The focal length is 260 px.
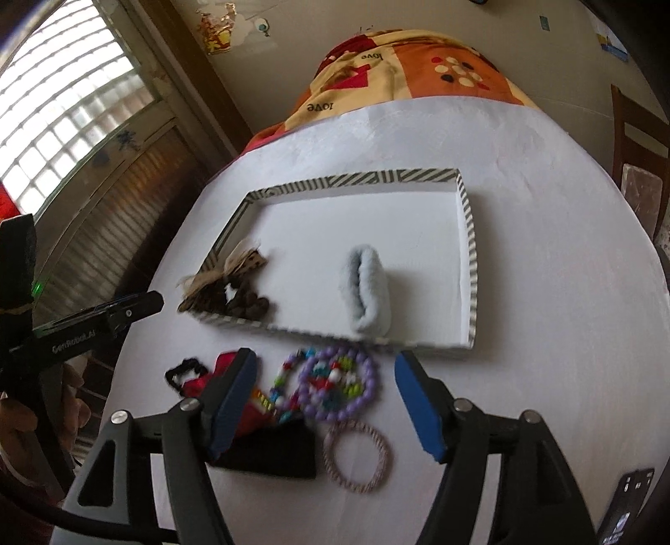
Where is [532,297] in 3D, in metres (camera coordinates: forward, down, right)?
(0.185, 0.010, 0.199)

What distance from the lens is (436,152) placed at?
1.049ft

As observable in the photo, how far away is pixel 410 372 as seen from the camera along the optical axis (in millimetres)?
97

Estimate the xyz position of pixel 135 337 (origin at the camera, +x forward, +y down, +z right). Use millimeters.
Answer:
(360, 91, -333)

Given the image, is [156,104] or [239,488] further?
[156,104]

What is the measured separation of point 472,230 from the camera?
20.8cm

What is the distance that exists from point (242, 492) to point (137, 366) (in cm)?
27.3

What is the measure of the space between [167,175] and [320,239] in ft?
1.751

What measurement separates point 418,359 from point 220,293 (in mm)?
223

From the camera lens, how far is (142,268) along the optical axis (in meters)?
0.508

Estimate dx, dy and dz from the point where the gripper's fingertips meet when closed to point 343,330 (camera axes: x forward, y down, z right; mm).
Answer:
(112, 5, 18)

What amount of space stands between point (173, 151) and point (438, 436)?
79.0cm

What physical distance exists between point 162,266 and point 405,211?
458mm

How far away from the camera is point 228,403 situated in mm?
80

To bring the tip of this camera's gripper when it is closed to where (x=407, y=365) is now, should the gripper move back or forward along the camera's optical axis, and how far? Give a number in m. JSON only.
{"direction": "back", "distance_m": 0.028}

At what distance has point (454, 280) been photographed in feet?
0.742

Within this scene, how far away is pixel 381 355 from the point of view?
0.699 ft

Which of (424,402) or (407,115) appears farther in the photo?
(407,115)

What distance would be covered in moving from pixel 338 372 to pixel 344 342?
0.025 meters

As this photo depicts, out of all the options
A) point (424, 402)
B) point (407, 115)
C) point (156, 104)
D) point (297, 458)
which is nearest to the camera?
point (424, 402)

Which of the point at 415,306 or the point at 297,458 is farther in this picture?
the point at 415,306

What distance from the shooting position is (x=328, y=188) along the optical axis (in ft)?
1.156

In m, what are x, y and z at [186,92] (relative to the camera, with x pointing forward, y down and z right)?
(0.530, -0.589, -0.418)

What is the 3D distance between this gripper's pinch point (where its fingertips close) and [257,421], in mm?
108

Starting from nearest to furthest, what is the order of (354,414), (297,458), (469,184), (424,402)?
(424,402), (297,458), (354,414), (469,184)

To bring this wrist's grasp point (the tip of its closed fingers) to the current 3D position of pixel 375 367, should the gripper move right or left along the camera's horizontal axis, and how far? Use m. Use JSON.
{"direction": "right", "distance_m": 0.044}

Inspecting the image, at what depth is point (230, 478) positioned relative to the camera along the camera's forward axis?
18.8 cm
